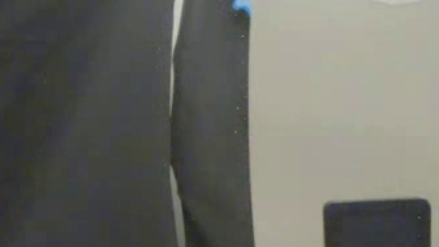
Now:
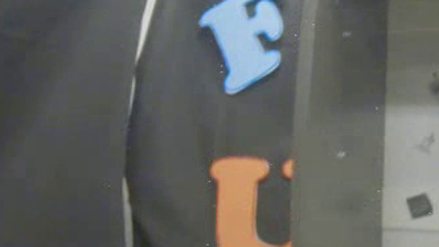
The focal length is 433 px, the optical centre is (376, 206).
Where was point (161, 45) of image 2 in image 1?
[196, 32]
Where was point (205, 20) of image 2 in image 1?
[239, 2]
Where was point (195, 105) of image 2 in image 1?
[236, 89]
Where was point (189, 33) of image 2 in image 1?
[224, 17]
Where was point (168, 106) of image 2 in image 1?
[207, 95]
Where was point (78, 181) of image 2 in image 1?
[124, 176]
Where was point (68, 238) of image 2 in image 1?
[118, 232]
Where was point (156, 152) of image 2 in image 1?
[199, 142]
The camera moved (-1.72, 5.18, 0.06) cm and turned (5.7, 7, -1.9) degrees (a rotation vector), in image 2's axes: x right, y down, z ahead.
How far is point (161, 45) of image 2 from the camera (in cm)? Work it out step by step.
Match in image 1: (196, 32)
Lens distortion: too large to triangulate
Estimated depth ≈ 103.8 cm
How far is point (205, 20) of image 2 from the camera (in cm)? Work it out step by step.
Match in image 1: (239, 2)
Lens distortion: too large to triangulate
Estimated depth ≈ 102.8 cm
